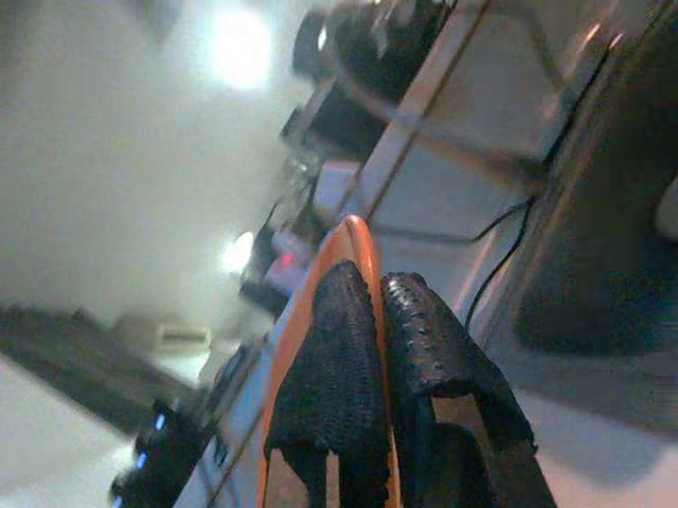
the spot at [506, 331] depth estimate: 0.46 m
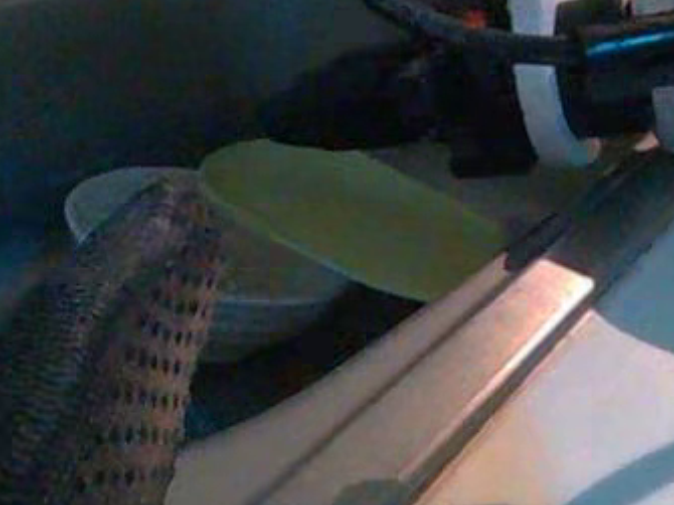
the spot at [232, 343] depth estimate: 0.39 m
